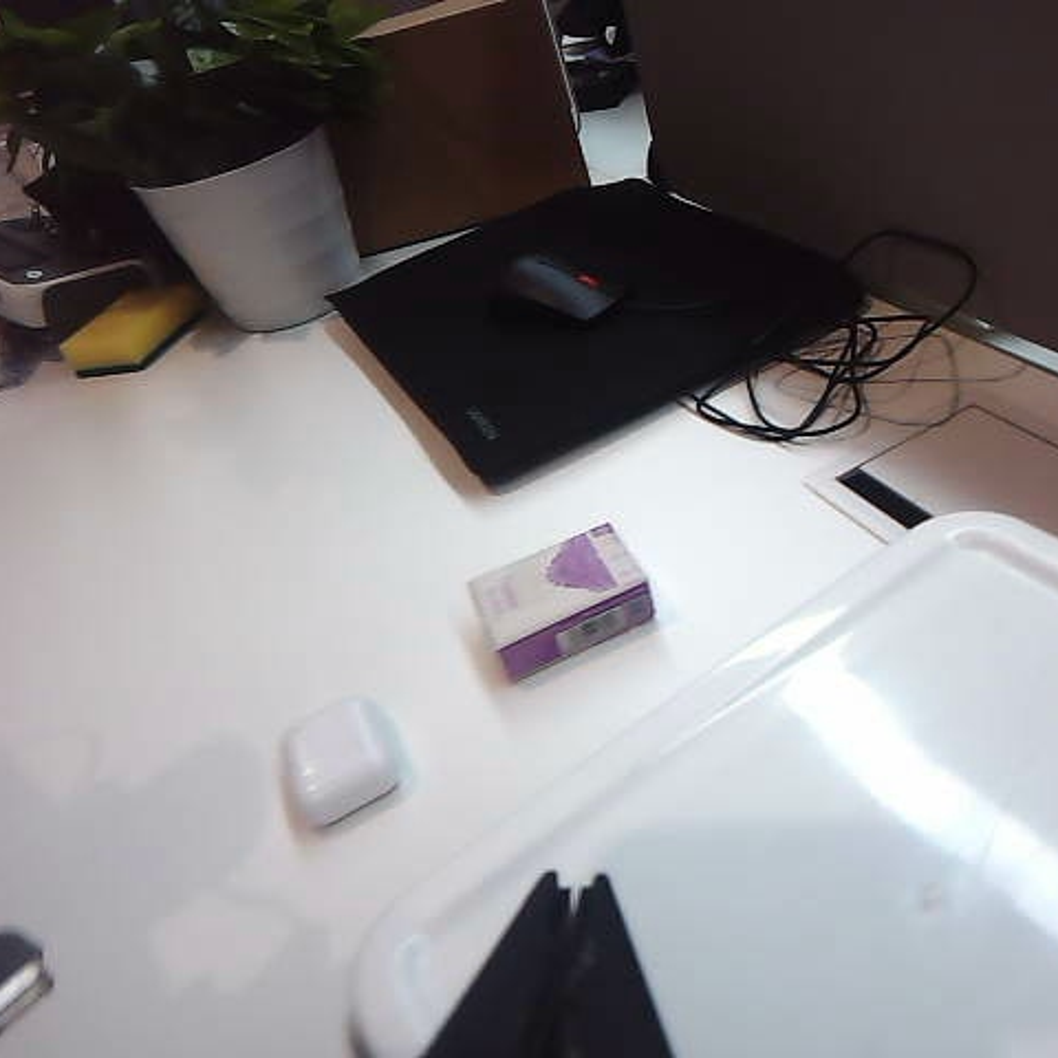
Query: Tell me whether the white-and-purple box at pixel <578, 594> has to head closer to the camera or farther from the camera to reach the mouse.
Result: farther
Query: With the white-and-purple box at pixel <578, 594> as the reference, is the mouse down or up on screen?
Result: up
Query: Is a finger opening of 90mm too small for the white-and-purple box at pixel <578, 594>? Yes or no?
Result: No
